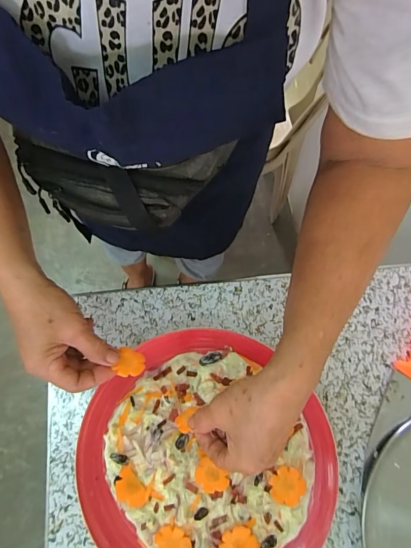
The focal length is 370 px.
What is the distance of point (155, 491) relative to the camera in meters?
0.360

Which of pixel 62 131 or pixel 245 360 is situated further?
pixel 245 360

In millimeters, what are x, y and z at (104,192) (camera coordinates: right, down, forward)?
(-109, -87, 387)

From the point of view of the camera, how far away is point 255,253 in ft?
4.123

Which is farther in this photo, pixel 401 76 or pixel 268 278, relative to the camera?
pixel 268 278

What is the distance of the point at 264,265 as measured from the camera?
4.052 feet

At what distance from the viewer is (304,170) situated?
4.050 feet

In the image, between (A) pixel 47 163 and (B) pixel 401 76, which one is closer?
(B) pixel 401 76

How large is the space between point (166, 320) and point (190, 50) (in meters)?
0.303

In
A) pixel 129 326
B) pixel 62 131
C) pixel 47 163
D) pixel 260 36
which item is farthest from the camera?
pixel 129 326

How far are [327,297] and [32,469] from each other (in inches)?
43.39

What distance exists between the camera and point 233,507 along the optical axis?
0.363 meters

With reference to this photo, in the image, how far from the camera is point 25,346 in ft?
1.002

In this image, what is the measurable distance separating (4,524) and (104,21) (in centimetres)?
123.5

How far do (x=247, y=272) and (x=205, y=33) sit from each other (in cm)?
103.4

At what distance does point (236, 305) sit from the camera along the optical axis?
1.527ft

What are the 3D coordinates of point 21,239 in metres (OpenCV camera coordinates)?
(-0.166, -0.030, 0.319)

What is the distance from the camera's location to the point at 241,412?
0.976 feet

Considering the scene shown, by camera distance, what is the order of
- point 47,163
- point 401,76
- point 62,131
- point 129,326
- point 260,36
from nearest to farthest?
point 260,36 < point 401,76 < point 62,131 < point 47,163 < point 129,326

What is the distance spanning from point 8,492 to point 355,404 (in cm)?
103.6

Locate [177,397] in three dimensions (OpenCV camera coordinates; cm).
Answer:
(-3.2, 13.5, 39.5)

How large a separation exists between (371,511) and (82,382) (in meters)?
0.332

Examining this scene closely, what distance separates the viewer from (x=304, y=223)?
1.093 feet
